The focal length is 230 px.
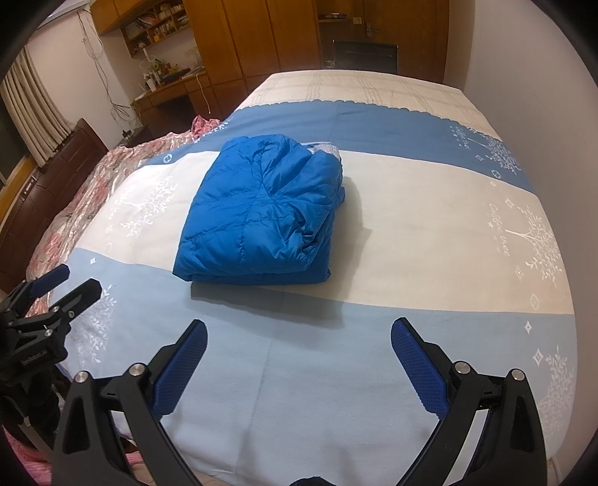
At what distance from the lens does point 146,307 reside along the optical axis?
34.4cm

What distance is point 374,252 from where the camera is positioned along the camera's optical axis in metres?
0.335

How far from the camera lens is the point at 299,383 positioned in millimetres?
258

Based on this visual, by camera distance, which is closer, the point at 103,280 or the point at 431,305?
the point at 431,305

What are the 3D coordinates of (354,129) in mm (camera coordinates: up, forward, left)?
(315, 509, -141)

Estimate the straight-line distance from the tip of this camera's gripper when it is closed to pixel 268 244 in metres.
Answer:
0.166

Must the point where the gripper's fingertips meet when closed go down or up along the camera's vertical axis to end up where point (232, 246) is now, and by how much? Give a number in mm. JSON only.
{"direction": "up", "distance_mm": 46}

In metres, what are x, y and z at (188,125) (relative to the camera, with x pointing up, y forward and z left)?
(1.496, 2.139, 1.292)

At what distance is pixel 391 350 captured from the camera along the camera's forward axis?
26.0cm

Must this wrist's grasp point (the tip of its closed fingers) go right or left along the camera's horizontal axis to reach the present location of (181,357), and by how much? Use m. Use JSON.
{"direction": "left", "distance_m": 0.048}

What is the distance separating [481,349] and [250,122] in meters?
0.760

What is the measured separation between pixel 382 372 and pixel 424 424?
100 millimetres

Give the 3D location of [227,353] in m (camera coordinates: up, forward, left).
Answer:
(-0.138, 0.289, 0.100)

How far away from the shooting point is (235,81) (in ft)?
5.496

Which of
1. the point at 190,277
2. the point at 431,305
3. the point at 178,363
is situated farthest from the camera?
the point at 190,277

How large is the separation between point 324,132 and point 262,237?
37.9cm

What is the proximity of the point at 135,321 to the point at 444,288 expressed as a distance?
524 millimetres

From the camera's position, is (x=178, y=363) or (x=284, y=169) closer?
(x=178, y=363)

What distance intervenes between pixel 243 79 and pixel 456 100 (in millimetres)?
1867

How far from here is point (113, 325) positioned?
33.4 centimetres

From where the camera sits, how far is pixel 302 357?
27.5 centimetres

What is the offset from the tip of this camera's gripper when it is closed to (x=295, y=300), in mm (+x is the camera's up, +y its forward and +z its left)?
(-28, 188, 7)

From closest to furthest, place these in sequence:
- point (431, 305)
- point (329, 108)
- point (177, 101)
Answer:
point (431, 305)
point (329, 108)
point (177, 101)

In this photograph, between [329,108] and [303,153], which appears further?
[329,108]

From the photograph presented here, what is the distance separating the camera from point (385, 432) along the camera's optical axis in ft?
0.670

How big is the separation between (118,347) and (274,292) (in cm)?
33.1

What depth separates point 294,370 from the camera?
26.7 centimetres
